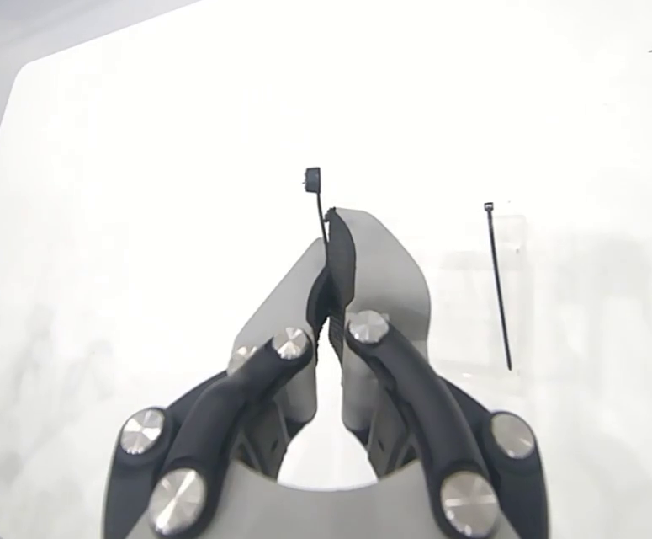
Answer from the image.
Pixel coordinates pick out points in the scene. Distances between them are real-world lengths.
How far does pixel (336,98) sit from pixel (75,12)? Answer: About 221.7 cm
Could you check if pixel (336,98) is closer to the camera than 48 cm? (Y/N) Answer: Y
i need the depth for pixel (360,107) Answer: About 29.3 cm
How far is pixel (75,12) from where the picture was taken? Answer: About 177.7 cm
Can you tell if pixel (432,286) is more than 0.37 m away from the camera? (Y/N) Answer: N
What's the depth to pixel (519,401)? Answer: About 22.0 cm
